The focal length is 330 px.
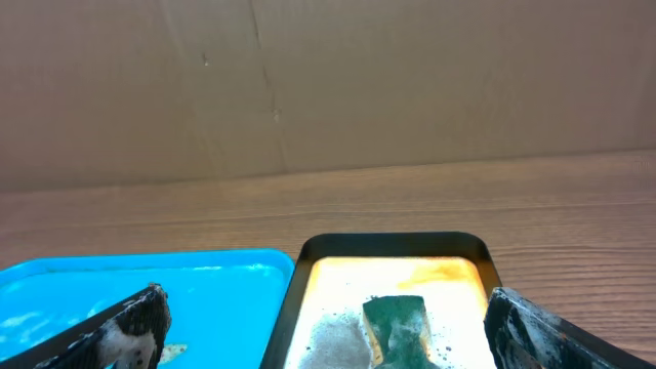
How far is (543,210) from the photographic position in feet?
1.42

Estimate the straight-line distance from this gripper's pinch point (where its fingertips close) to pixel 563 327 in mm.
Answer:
57

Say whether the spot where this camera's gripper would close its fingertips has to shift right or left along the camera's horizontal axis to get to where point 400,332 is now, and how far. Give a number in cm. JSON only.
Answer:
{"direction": "right", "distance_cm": 5.9}

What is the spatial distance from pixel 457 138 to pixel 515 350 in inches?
21.71

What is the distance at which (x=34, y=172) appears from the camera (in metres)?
0.73

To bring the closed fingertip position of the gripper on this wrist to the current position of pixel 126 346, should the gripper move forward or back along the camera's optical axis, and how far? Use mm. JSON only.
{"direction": "back", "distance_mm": 19}

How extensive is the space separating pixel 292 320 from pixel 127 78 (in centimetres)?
54.6

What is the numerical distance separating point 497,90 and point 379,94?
7.49 inches

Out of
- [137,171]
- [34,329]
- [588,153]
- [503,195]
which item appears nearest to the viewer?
[34,329]

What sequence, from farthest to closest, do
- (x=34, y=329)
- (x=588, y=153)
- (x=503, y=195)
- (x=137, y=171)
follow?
1. (x=137, y=171)
2. (x=588, y=153)
3. (x=503, y=195)
4. (x=34, y=329)

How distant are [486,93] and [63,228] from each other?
753mm

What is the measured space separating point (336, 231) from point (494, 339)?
368mm

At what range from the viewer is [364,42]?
529 mm

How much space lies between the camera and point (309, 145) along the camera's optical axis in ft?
2.04

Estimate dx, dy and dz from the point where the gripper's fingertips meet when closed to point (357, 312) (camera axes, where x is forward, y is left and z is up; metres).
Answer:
(0.217, -0.030, -0.086)

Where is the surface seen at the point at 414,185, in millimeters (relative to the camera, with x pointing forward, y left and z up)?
(547, -147, -3)

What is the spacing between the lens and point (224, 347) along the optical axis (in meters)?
0.30

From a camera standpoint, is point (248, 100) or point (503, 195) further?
point (248, 100)

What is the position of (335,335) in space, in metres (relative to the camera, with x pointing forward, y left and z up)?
(0.291, -0.009, -0.134)

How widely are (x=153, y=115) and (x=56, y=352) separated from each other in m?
0.65

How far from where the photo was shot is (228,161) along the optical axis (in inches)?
25.94

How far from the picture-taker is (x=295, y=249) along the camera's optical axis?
43.0 centimetres

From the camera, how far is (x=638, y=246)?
1.149 ft

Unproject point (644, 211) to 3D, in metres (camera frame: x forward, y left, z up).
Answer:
(0.402, -0.389, -0.035)

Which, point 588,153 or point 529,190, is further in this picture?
point 588,153

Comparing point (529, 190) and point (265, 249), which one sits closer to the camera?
point (265, 249)

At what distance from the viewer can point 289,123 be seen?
0.61m
